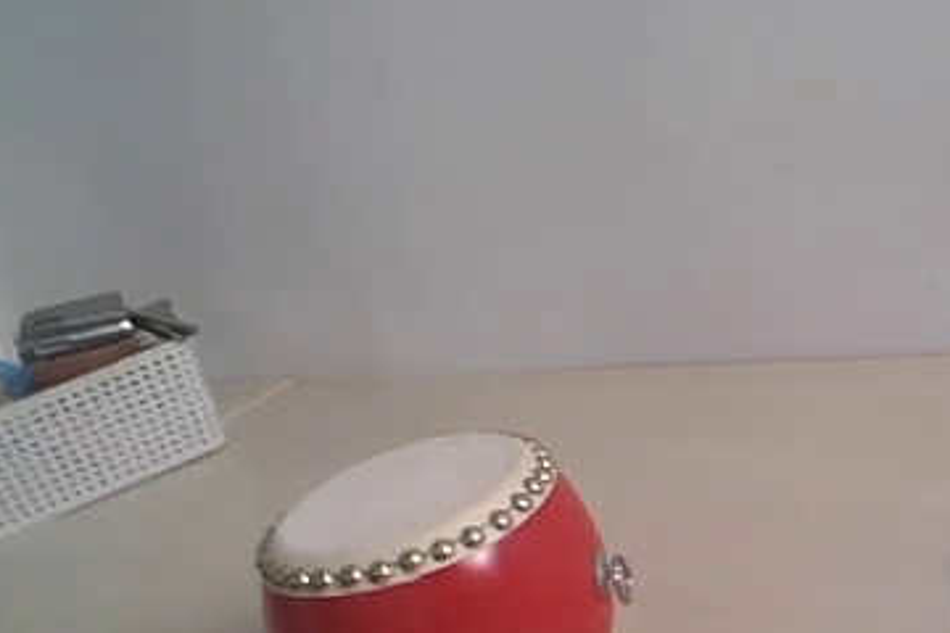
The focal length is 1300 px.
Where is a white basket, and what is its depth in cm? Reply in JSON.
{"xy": [135, 418], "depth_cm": 100.4}
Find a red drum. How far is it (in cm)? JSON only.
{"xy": [442, 581], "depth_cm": 47.5}
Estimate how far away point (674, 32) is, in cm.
77.1
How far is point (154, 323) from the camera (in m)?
1.063
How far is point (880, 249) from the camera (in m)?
0.773
